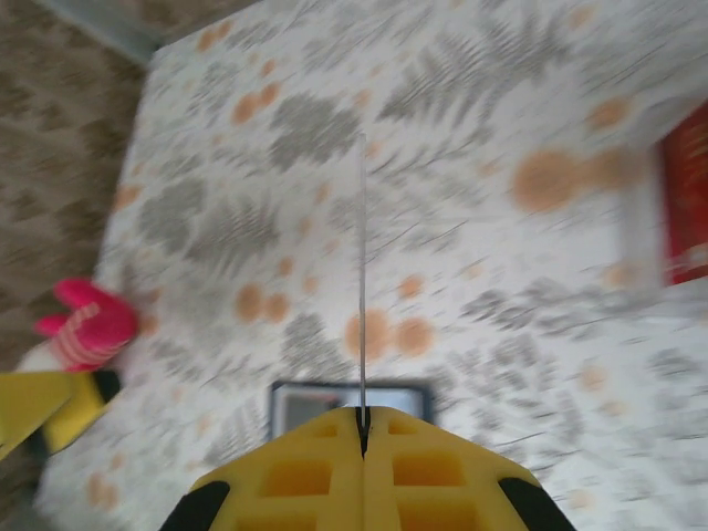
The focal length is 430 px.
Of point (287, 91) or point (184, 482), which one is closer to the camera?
point (184, 482)

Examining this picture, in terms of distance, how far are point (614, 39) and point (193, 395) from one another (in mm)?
478

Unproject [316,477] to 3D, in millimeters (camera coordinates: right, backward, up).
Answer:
(-7, -72, -35)

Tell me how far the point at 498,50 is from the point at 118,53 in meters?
0.666

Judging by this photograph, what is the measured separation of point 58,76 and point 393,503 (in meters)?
0.814

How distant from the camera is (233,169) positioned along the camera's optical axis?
0.497 metres

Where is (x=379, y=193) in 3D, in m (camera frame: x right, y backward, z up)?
(0.019, -0.368, 0.061)

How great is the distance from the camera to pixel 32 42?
0.620 m

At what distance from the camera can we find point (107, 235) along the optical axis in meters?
0.652

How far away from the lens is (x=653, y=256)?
9.61 inches

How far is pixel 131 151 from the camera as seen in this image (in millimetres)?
669

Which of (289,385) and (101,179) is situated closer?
(289,385)

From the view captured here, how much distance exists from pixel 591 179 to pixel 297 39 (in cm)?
36.3

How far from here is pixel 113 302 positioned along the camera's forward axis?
0.537 metres

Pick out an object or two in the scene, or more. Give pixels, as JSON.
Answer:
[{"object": "credit card", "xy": [363, 278]}]

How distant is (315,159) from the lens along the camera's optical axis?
1.387 feet

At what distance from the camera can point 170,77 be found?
2.115 feet

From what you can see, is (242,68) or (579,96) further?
(242,68)
